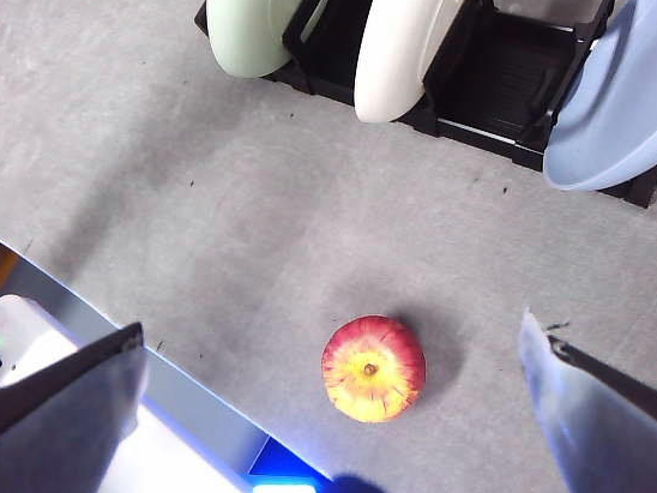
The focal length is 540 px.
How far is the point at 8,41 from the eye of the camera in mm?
735

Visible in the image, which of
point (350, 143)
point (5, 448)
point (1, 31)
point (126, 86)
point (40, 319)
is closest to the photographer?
point (5, 448)

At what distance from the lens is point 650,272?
0.367m

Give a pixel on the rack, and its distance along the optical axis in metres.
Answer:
[486,68], 0.450 metres

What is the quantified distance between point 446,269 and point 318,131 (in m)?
0.181

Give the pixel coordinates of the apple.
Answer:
(374,368)

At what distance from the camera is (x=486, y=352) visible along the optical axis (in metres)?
0.394

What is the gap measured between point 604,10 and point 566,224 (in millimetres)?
150

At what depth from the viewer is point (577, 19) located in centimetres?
43.9

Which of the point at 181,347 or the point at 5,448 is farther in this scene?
the point at 181,347

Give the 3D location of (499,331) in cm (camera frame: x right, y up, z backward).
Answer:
(12.5, -6.2, -39.4)

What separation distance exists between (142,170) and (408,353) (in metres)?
0.360

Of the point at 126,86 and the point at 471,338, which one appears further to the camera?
the point at 126,86

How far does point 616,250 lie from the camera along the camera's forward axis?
37.9 cm

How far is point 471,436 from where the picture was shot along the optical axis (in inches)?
3.25

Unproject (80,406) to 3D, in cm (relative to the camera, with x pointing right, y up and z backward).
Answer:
(-3.9, -2.5, -8.8)

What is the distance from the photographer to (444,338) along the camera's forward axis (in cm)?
40.8

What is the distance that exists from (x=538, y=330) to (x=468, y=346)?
30.6 cm

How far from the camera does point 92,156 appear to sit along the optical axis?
1.991 feet
